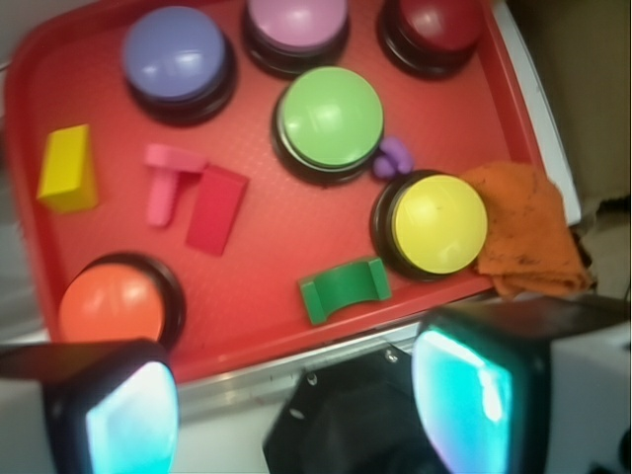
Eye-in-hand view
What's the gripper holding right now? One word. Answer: Nothing
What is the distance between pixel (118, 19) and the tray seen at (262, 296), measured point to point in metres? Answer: 0.251
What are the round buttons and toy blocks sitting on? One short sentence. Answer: They are sitting on a red tray with a raised rim.
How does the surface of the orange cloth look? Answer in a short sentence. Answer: It looks crumpled, with dark specks or stains on it.
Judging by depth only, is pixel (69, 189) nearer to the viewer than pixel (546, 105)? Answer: yes
